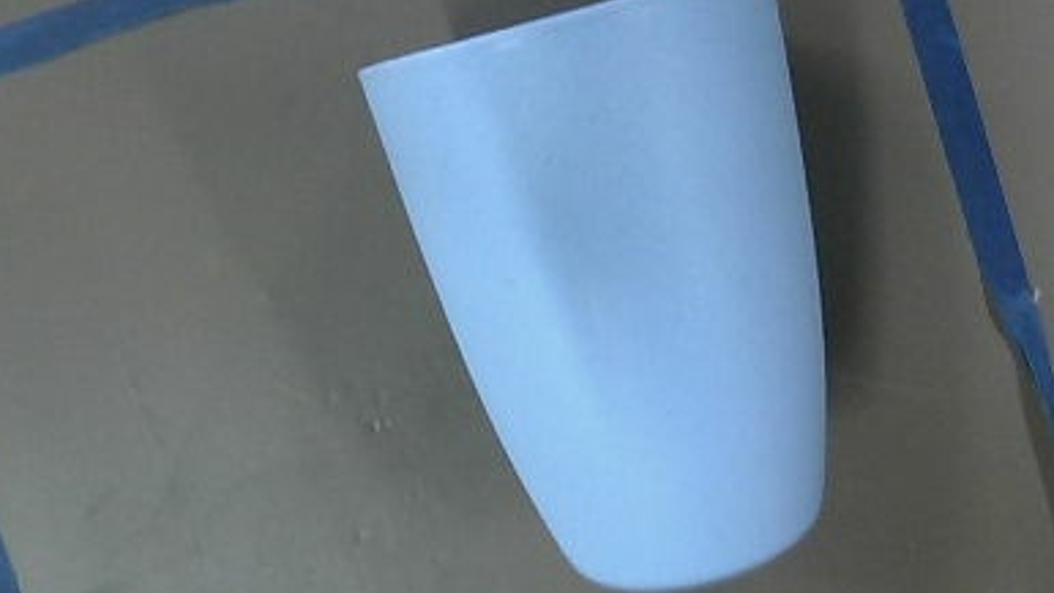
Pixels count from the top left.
Operator: The cup at (x=593, y=159) length, in mm?
Robot: 106 mm
